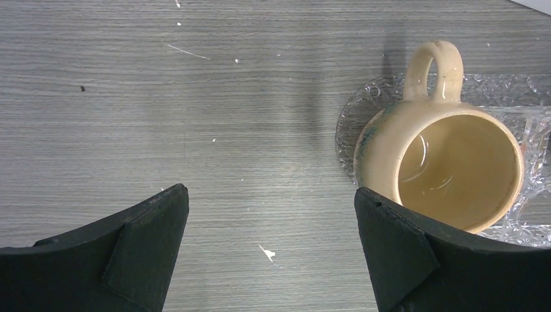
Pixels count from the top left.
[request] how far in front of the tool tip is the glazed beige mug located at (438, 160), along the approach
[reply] Looks like 7.5 cm.
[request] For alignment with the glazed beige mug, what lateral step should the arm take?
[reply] Should be 14.8 cm right.
